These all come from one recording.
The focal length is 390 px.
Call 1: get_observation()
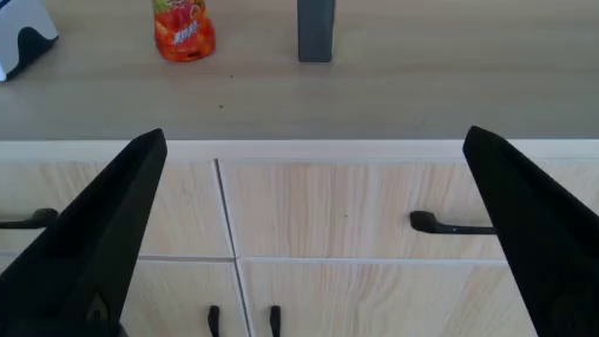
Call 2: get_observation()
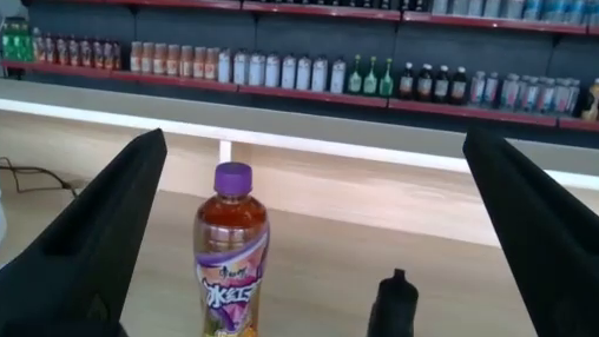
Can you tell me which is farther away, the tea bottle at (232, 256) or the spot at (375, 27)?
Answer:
spot at (375, 27)
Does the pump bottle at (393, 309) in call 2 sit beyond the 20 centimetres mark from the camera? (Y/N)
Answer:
Y.
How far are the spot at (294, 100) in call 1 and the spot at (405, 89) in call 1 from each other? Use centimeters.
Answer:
10.5
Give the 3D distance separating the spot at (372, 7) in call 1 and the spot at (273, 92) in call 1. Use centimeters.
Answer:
21.9
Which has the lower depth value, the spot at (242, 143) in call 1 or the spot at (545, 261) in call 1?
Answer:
spot at (545, 261) in call 1
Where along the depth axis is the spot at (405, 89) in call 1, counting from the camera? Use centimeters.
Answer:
35.8
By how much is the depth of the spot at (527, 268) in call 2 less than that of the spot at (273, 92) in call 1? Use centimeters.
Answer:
26.5
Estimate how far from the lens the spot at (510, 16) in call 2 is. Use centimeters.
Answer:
162.3
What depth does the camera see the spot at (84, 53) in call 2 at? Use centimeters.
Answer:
194.7
